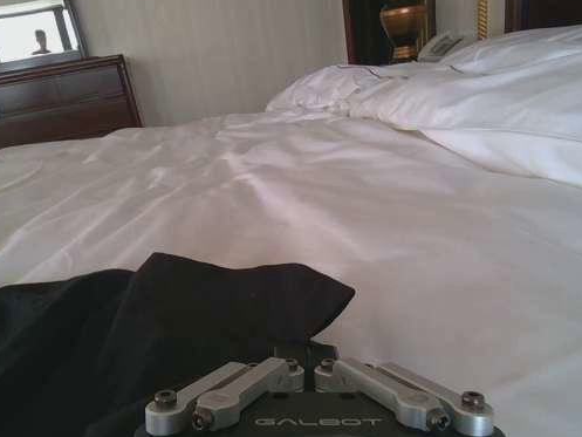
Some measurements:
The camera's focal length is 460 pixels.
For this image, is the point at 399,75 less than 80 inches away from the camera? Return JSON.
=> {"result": true}
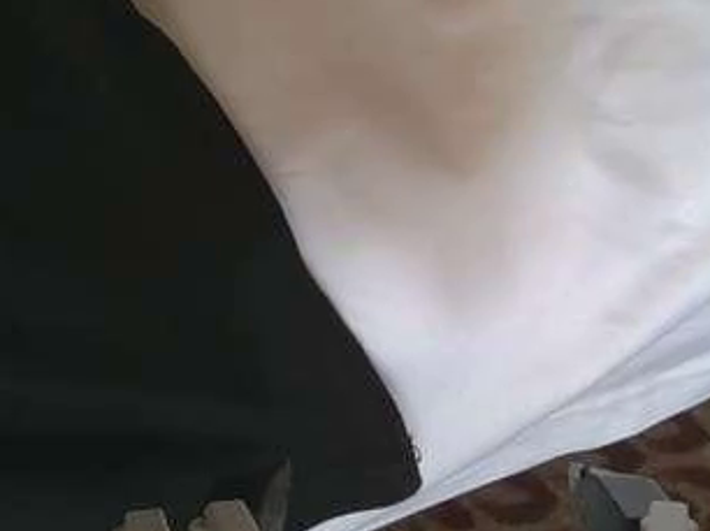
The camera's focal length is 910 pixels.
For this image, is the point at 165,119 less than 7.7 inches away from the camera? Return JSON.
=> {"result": false}
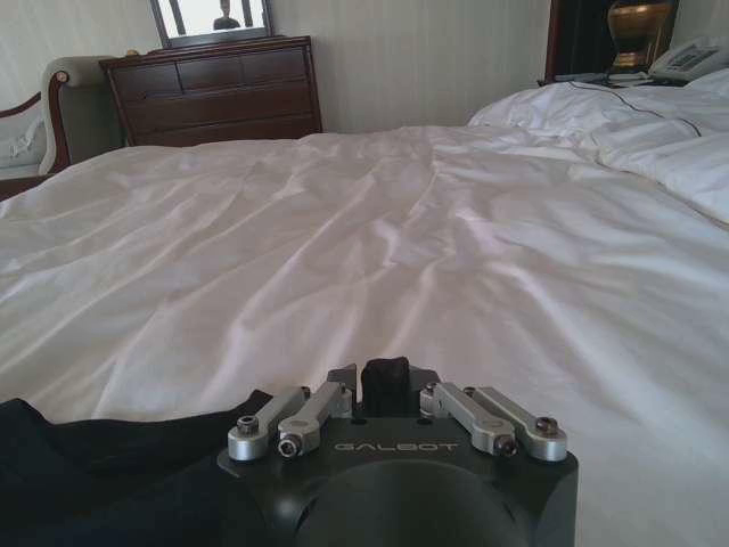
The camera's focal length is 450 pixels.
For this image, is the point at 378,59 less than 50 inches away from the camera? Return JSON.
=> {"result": false}
